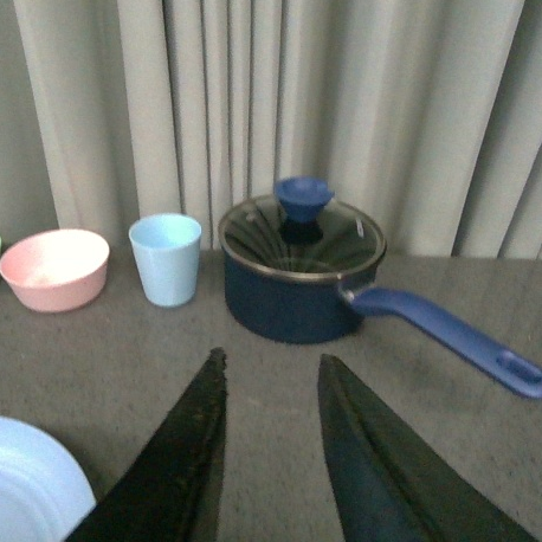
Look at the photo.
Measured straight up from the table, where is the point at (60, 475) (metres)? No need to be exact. 0.03 meters
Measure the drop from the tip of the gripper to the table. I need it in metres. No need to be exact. 0.24 meters
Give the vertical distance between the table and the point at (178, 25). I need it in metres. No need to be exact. 0.28 meters
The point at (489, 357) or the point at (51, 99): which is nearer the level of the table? The point at (489, 357)
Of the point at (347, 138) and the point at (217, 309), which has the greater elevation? The point at (347, 138)
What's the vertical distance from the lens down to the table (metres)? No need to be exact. 0.31 meters
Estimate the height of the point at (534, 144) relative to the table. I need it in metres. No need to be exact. 0.16 meters
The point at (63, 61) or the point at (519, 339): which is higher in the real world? The point at (63, 61)
